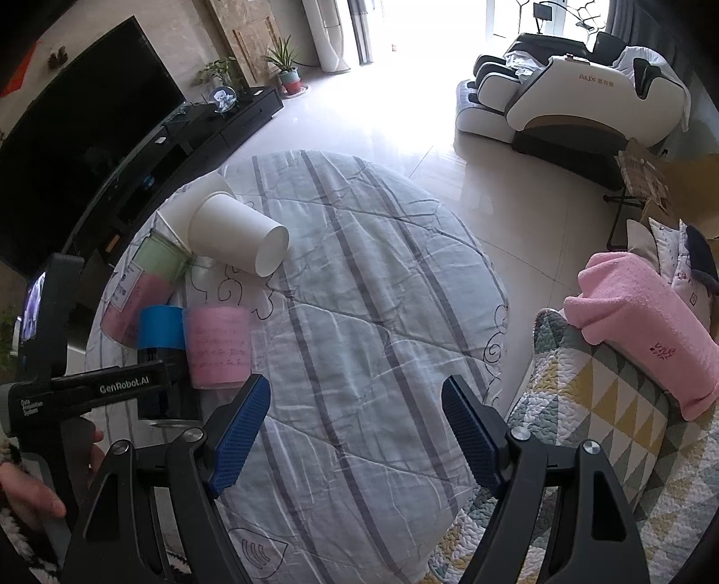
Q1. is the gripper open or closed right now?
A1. the gripper is open.

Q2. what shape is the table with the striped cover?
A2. it's round.

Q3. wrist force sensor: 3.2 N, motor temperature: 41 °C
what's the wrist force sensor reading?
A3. the wrist force sensor reads 3.2 N.

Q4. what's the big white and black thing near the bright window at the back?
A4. a massage chair

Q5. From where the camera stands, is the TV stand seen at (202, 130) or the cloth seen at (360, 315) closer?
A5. The cloth

